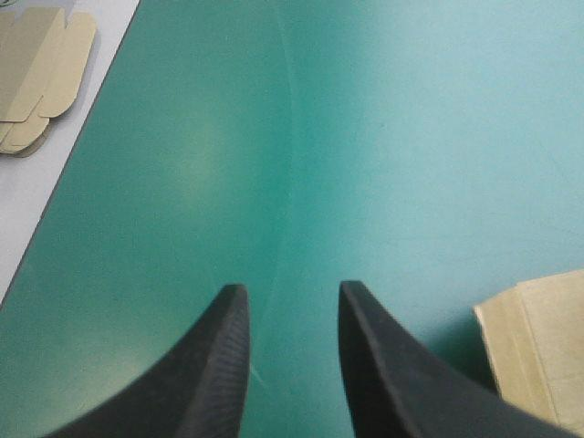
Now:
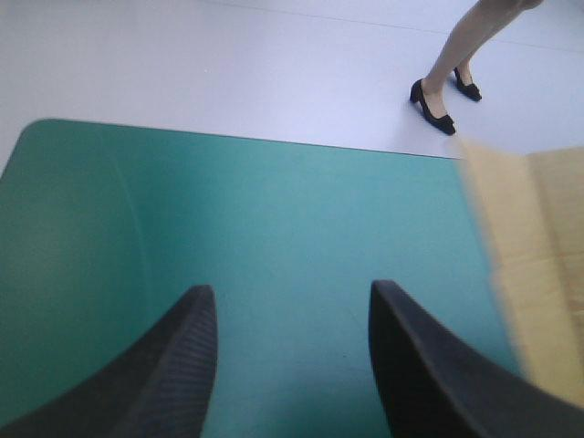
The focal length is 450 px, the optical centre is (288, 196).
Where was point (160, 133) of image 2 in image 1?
out of view
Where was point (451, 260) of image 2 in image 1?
out of view
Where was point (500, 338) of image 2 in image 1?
out of view
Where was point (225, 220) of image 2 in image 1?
[392, 42]
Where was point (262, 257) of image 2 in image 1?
[437, 86]
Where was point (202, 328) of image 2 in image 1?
on the gripper
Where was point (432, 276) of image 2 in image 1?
out of view
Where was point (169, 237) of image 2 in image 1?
[323, 58]
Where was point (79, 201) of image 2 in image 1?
[228, 16]
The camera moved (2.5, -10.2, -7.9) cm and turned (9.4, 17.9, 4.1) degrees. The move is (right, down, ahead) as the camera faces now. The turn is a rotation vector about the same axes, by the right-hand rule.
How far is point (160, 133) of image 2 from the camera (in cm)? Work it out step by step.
Match in image 1: out of view, so can't triangulate
Depth by eye ≈ 59.5 cm
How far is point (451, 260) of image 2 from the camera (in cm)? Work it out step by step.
Match in image 1: out of view, so can't triangulate
Depth by eye ≈ 55.7 cm
